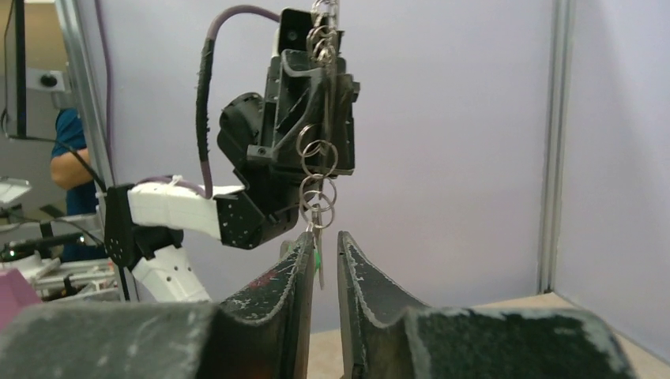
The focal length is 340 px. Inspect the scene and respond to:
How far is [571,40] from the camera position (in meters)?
0.770

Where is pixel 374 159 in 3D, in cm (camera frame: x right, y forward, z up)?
(9.0, 77.8, 7.4)

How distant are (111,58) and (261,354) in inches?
31.06

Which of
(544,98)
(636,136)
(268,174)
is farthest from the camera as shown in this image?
(544,98)

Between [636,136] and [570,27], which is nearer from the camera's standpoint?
[636,136]

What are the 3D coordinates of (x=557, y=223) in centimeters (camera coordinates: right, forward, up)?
(56.5, 86.1, -8.2)

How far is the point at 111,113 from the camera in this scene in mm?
671

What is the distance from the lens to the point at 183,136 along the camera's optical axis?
27.59 inches

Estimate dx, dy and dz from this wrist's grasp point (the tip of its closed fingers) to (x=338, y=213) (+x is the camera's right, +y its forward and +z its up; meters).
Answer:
(0.011, 0.642, -0.030)

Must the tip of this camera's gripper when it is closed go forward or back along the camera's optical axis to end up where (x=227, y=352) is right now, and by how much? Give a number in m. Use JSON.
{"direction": "back", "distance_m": 0.111}

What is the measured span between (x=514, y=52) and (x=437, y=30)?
196 millimetres

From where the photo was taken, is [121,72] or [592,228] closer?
[121,72]

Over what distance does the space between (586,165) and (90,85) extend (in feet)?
3.463

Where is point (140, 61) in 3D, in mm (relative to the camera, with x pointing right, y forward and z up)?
(-381, 662, 255)

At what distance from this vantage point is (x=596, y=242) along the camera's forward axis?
76.0cm

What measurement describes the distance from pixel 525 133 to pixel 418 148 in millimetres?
274

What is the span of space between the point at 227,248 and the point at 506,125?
713 millimetres

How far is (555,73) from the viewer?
791 mm

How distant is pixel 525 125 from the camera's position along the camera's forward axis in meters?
0.819

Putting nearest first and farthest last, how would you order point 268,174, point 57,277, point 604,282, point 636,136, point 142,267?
point 268,174
point 142,267
point 636,136
point 604,282
point 57,277

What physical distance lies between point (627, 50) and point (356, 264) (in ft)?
2.760

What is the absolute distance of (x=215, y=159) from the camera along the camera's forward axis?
71.9 centimetres

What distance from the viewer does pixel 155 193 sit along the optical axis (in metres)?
0.438

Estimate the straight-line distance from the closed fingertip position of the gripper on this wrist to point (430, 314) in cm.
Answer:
11.7

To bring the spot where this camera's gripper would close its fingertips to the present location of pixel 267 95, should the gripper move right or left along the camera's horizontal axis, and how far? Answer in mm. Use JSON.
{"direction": "left", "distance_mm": 49}

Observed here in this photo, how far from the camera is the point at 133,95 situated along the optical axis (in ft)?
2.202
